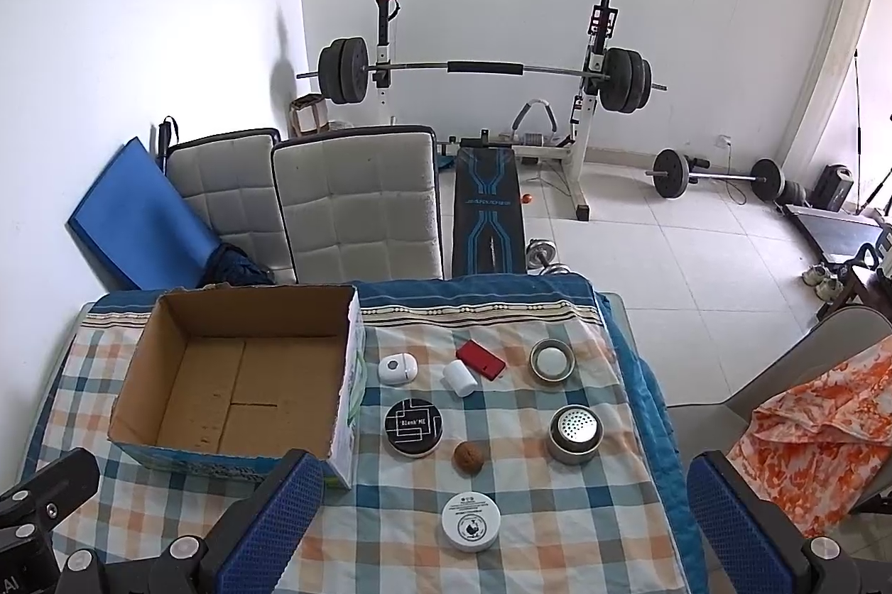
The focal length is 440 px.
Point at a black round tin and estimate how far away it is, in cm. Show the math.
Pixel: (414, 428)
Edge pixels: (384, 427), (442, 427)
Size in the image = 442 - 384 = 58 px
True size ≈ 7.4 cm
Distance = focal length × true size / size in the image = 440 × 7.4 / 58 = 56.1 cm
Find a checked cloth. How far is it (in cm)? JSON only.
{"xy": [544, 591], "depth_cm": 43.0}
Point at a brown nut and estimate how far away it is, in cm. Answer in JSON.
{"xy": [469, 456], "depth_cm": 51.9}
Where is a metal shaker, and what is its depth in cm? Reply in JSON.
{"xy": [574, 435], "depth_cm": 51.7}
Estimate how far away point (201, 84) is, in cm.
100.3
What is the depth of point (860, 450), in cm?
59.6
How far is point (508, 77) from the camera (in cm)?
196.2
